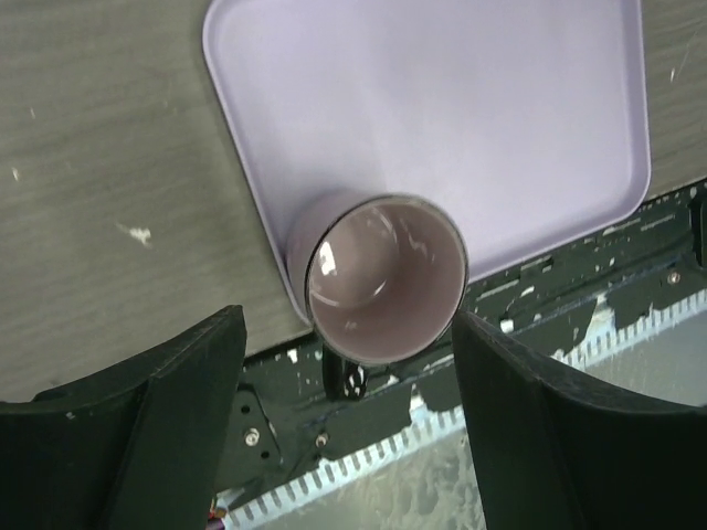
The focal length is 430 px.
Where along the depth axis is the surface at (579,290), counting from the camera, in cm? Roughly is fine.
37 centimeters.
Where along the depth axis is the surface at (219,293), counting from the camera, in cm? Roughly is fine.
28 centimeters.
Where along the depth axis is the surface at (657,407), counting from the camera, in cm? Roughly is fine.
7 centimeters.
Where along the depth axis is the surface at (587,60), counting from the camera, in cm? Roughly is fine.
32 centimeters.
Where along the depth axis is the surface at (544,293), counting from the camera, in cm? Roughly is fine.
36 centimeters.
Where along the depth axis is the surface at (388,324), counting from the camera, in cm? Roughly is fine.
26 centimeters.
